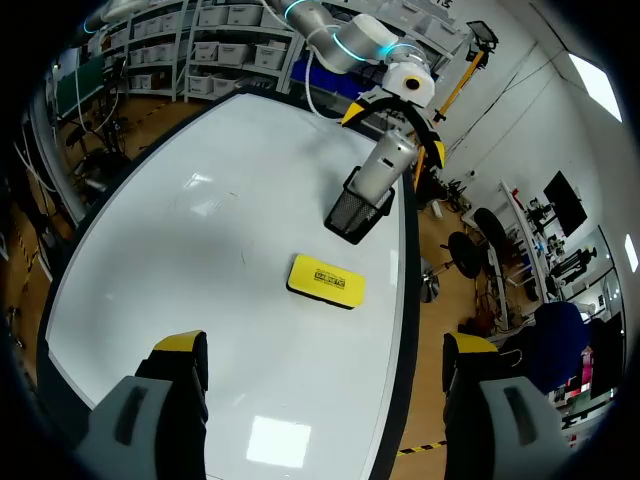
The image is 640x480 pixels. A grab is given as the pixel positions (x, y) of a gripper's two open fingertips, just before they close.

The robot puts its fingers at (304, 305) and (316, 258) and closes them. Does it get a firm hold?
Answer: Yes

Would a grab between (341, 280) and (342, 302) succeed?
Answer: No

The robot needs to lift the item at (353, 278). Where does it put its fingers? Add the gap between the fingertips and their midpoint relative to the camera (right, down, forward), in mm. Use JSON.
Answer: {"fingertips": [[310, 310], [318, 256]], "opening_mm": 87, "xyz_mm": [-16, 55, 304]}

